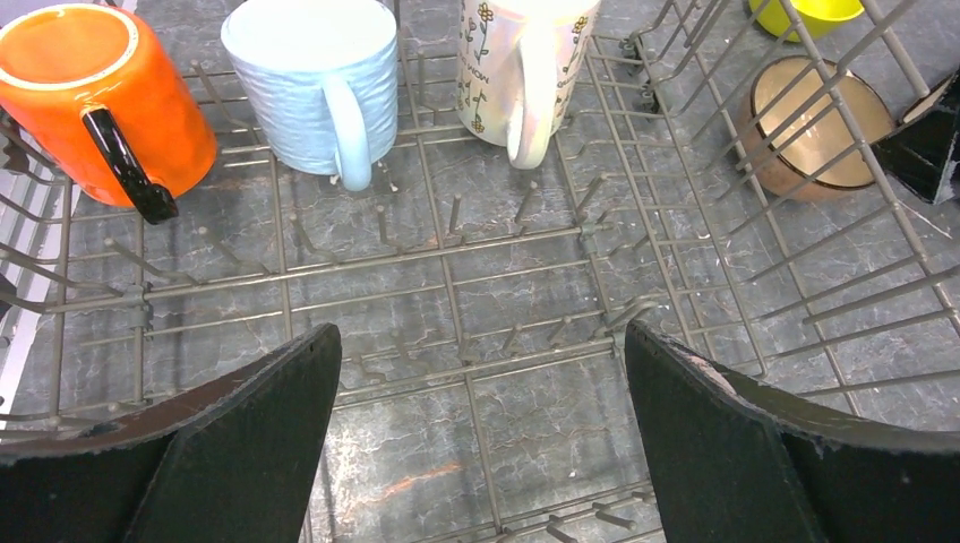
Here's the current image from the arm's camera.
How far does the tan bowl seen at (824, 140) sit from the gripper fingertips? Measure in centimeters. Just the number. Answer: 43.0
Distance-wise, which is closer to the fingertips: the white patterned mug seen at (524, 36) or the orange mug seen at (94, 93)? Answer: white patterned mug
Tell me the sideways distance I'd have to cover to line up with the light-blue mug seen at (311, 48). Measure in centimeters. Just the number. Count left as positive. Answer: 9.6
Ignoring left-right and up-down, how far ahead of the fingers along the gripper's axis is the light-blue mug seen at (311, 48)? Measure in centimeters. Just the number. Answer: 19.3
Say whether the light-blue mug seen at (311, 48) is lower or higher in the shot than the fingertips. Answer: higher
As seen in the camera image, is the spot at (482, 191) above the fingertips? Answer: yes
